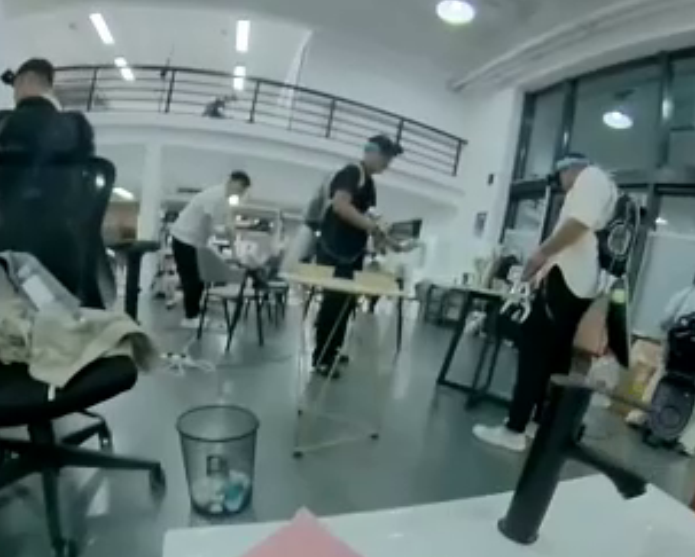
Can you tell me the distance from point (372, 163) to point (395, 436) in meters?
1.756

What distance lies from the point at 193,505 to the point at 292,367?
152.8cm

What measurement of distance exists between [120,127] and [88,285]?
5.181 m

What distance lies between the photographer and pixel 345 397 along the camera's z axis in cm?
190.7

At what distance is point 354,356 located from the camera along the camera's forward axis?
2867mm

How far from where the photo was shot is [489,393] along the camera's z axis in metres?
2.233

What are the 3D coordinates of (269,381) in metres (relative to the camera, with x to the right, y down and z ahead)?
(-0.478, 0.599, 2.002)

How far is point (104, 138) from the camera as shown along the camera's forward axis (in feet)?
15.707

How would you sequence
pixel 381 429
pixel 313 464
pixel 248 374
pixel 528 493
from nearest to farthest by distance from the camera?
pixel 528 493, pixel 313 464, pixel 381 429, pixel 248 374

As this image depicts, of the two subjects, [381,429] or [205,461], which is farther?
[381,429]

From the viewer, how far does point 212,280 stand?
2648 millimetres

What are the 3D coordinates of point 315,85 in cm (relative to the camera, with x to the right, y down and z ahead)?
(-54.0, -318.2, 578.2)

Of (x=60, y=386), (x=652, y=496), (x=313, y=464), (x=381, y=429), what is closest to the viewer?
(x=652, y=496)

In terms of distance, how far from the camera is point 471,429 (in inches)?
66.34

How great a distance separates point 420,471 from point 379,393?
0.868 m

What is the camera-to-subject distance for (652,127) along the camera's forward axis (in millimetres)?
3455

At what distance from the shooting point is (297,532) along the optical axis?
0.790 feet

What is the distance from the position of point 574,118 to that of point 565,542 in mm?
6005

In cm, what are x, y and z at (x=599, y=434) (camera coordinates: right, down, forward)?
(175.0, 96.0, 185.5)

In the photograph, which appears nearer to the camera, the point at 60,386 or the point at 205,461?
the point at 60,386

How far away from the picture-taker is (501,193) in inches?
214.56

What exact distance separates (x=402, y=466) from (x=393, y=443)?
0.193 metres

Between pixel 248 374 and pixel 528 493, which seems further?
pixel 248 374
